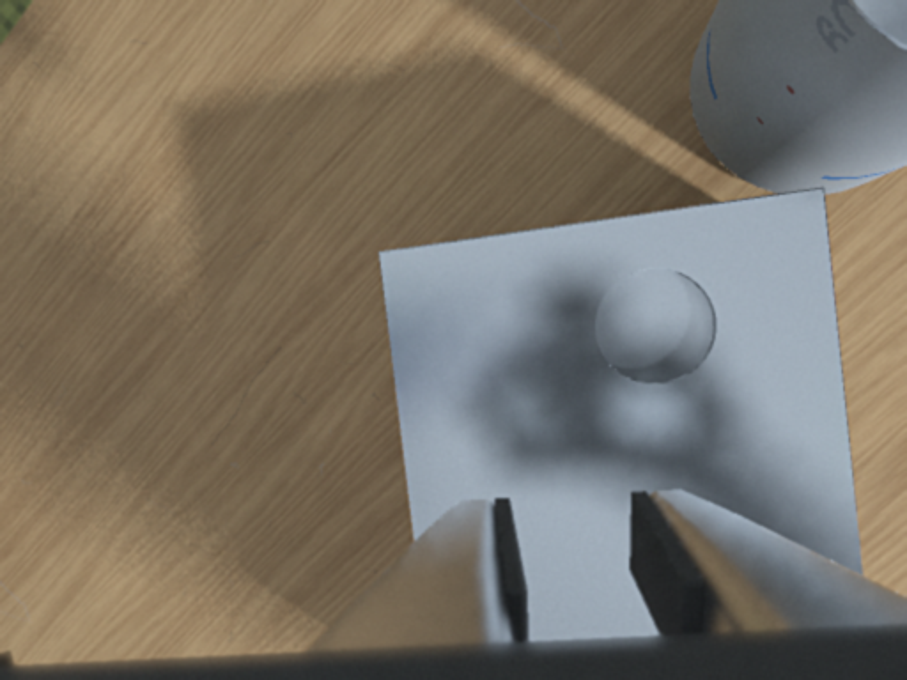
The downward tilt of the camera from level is 79°.
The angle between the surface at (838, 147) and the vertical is 0°.
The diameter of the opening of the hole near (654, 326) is 3 centimeters.
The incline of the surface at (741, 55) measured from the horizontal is 90°.
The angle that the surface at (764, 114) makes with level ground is 90°.
